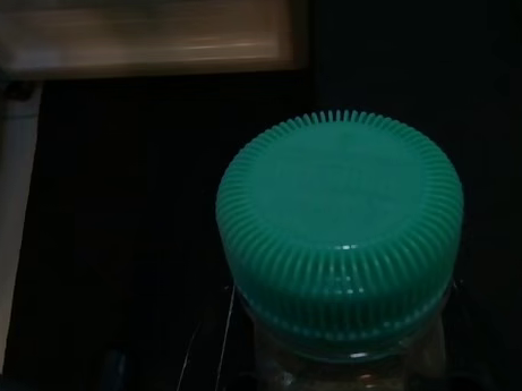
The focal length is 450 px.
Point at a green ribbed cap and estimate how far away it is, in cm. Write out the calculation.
Position in the image: (341, 203)
Endpoints: (220, 230), (460, 230)
Size in the image = 460 - 220 = 240 px
Actual size ≈ 3.5 cm
Depth = focal length * actual size / size in the image = 450 * 3.5 / 240 = 6.6 cm
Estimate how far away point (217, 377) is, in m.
0.07
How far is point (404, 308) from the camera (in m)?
0.06
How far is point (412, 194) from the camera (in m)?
0.06
